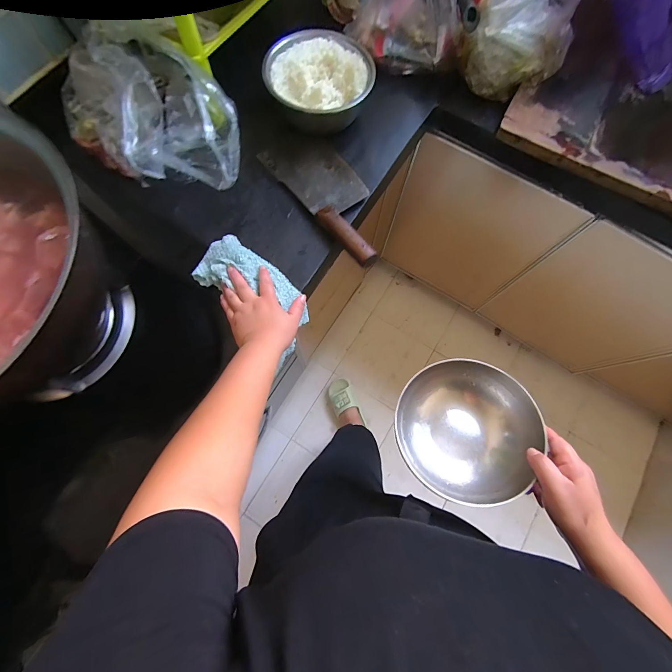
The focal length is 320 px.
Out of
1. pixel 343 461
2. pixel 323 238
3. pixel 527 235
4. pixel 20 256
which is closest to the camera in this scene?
pixel 20 256

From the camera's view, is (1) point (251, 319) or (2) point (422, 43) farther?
(2) point (422, 43)

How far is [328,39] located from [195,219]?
394mm

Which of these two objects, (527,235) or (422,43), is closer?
(422,43)

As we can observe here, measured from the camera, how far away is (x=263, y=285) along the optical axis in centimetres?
48.1

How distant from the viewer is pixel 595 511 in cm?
32.7

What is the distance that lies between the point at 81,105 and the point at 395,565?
31.45 inches

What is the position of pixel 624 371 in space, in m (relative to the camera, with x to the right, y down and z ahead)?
(1.060, 0.132, 1.172)

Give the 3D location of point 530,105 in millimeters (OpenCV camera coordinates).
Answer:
(367, -436, 602)

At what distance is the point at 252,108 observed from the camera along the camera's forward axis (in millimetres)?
667

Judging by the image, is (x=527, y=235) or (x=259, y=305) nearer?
(x=259, y=305)

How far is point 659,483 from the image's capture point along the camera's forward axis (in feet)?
3.996

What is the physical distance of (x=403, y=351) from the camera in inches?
52.03

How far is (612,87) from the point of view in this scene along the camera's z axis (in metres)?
0.616

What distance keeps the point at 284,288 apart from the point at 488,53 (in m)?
0.561

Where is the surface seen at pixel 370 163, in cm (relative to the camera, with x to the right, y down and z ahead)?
(8.6, -42.8, 79.0)

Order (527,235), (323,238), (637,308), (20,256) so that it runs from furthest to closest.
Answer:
(527,235) → (637,308) → (323,238) → (20,256)

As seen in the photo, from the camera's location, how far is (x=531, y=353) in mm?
1331

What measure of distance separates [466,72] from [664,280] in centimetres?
67.5

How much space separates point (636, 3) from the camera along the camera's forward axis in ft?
1.781

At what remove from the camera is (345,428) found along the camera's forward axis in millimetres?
986

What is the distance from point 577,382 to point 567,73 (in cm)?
112.0

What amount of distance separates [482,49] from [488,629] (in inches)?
31.50
